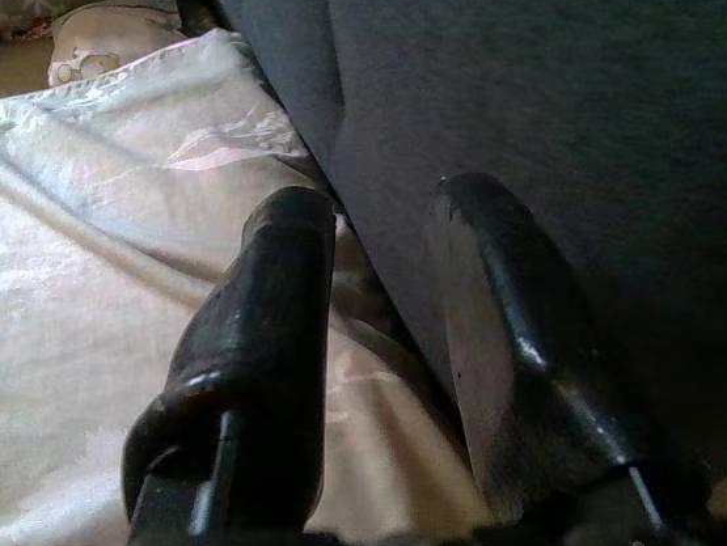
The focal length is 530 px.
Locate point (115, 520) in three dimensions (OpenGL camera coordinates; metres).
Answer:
(-0.111, -0.111, -0.239)

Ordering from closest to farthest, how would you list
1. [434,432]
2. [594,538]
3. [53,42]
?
[594,538] < [434,432] < [53,42]

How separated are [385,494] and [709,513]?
17.2 centimetres

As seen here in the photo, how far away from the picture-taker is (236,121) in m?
0.438

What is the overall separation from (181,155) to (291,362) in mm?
402

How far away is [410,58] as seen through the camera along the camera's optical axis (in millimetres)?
192

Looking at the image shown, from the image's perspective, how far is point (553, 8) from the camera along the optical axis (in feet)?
0.391

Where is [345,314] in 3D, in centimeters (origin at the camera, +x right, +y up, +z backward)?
(-1.0, -2.2, -28.4)

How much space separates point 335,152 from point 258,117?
0.471ft

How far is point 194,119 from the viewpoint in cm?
45.2

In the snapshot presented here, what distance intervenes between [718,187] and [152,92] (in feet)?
1.662

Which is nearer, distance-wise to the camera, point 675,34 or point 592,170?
point 675,34

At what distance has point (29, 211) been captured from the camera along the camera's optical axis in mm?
394

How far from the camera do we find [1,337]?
325 mm

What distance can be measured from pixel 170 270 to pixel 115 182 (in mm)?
122

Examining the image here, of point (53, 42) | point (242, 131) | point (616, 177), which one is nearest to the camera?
point (616, 177)

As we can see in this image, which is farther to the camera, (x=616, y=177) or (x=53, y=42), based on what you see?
(x=53, y=42)

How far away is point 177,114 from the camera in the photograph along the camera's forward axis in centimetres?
46.4

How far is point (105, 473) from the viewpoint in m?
0.253

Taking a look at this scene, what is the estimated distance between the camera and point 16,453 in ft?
0.872

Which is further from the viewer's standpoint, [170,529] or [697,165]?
[697,165]

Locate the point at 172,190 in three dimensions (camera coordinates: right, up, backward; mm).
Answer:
(-143, 62, -395)

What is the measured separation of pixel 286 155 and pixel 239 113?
0.082m
